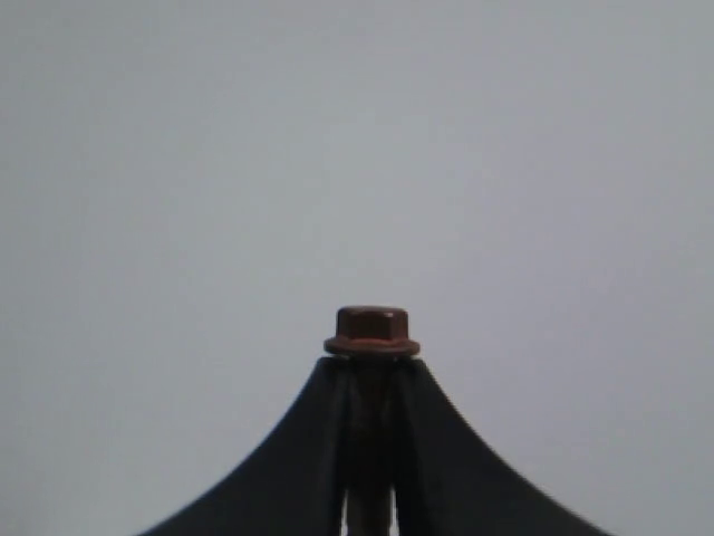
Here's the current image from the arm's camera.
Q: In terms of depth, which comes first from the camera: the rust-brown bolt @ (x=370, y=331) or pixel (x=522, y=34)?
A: The rust-brown bolt @ (x=370, y=331).
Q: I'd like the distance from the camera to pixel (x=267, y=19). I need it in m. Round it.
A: 0.44 m.
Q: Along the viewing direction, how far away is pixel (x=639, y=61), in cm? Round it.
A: 42 cm.
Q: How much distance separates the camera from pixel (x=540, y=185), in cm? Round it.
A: 42 cm.
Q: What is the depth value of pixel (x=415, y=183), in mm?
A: 424 mm.
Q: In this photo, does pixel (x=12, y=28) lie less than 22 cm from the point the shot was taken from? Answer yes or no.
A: No.
